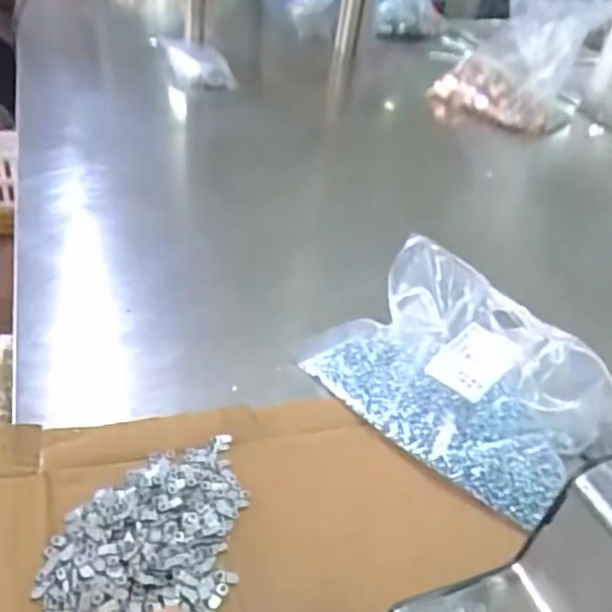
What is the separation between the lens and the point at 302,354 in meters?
0.450

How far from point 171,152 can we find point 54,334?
0.304m

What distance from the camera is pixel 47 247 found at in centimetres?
53.0

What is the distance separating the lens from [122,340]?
445 millimetres

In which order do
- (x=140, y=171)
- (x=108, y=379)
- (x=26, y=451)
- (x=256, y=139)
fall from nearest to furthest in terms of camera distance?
(x=26, y=451), (x=108, y=379), (x=140, y=171), (x=256, y=139)

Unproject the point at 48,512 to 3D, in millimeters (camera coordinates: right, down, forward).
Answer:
(-138, 111, 334)

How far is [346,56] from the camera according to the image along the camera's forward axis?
1089 millimetres

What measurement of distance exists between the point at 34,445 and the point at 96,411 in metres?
0.059

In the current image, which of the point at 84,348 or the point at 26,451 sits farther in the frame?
the point at 84,348

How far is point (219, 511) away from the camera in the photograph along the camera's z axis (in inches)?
13.12

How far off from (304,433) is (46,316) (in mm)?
212

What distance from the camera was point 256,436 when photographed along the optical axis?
388 millimetres

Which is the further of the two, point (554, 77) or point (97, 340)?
point (554, 77)

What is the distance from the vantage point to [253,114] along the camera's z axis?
772 mm

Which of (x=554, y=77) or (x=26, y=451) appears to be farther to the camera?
(x=554, y=77)

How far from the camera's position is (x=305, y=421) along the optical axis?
1.325 feet

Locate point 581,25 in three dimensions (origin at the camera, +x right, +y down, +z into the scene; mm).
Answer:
(341, -346, 783)

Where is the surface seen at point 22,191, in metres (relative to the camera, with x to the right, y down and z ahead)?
(-0.265, -0.107, 0.583)

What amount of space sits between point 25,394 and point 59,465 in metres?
0.088

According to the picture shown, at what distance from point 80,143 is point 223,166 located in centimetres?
16.0

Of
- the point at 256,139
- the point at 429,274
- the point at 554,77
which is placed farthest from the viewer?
the point at 554,77

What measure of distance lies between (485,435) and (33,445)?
0.267m

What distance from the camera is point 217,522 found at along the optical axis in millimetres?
328
